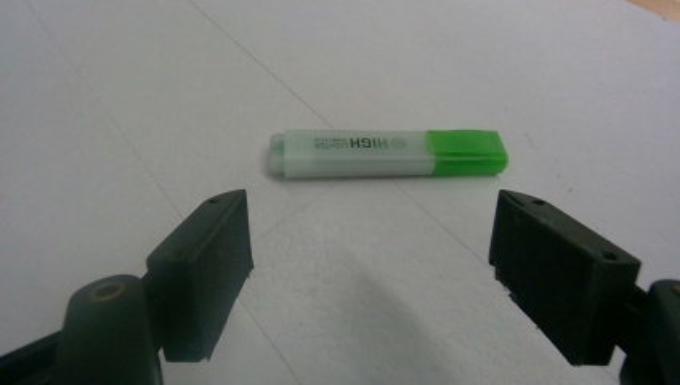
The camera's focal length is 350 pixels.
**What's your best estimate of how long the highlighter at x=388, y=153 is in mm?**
122 mm

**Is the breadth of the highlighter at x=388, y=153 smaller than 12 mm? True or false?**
false

